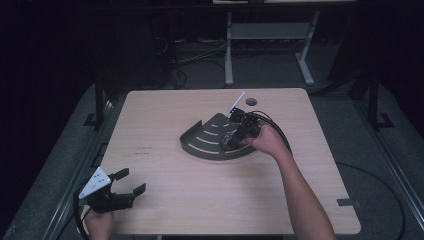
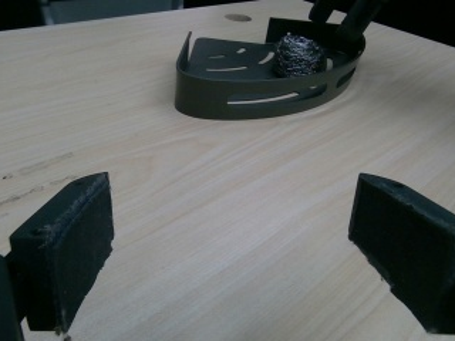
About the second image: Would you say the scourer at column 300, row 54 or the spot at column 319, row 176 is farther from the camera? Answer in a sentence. Between the spot at column 319, row 176 and the scourer at column 300, row 54, the one that lies farther from the camera is the scourer at column 300, row 54.
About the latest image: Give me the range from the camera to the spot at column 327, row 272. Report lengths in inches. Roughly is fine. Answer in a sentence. The camera's distance to the spot at column 327, row 272 comes out to 7 in.
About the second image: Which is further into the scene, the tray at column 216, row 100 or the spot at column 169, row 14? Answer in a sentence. Out of the tray at column 216, row 100 and the spot at column 169, row 14, the one further from the camera is the spot at column 169, row 14.
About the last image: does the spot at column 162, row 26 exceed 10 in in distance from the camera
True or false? True.
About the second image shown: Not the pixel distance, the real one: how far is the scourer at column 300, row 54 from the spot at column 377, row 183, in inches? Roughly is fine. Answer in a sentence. From the scourer at column 300, row 54 to the spot at column 377, row 183 it is 12 in.
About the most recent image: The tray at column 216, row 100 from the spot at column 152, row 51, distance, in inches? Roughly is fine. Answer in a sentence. Going straight from the tray at column 216, row 100 to the spot at column 152, row 51 covers 7 in.
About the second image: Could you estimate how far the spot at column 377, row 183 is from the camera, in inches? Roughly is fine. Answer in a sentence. The range from the camera to the spot at column 377, row 183 is 4 in.
